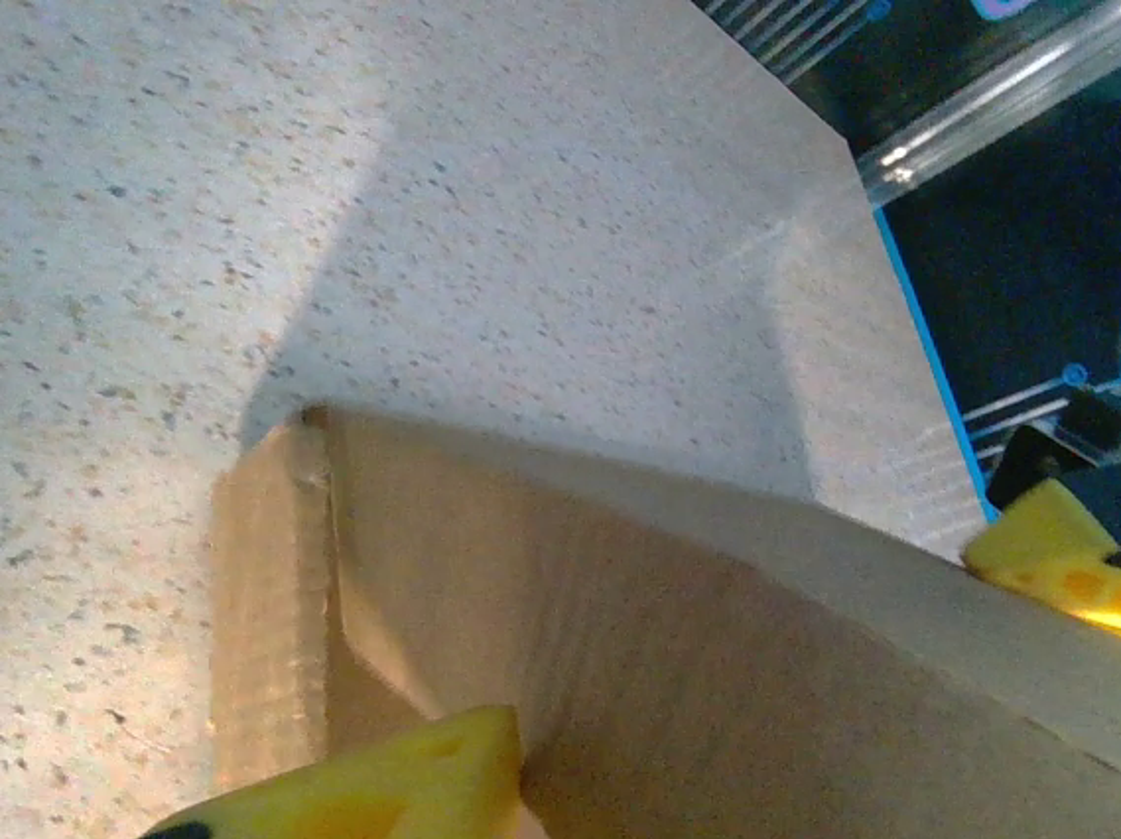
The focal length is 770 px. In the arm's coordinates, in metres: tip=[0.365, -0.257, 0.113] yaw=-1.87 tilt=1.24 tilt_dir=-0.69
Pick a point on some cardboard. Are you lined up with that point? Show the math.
Cardboard: at (798, 733)
Going straight down, the gripper lands at: (258, 834)
Offset right in the image: about -0.013 m, ignoring height (the point only appears right of the landing spot because of the viewpoint)
Offset up in the image: about -0.005 m, ignoring height (the point only appears above the landing spot because of the viewpoint)
Image right, in the arm's axes = (cos(yaw), sin(yaw)) = (cos(-1.87), sin(-1.87)) = (-0.295, -0.956)
Image up, in the arm's axes = (-sin(yaw), cos(yaw)) = (0.956, -0.295)
Move = offset right * image right + offset up * image up = -0.013 * (-0.295, -0.956) + (-0.005) * (0.956, -0.295) = (-0.001, 0.014) m
Target = tip + move = (0.365, -0.257) + (-0.001, 0.014) = (0.364, -0.243) m
Length of the move = sqrt((-0.001)^2 + 0.014^2) = 0.014 m
Lined up (within 0.02 m)? 0.014 < 0.02, so yes
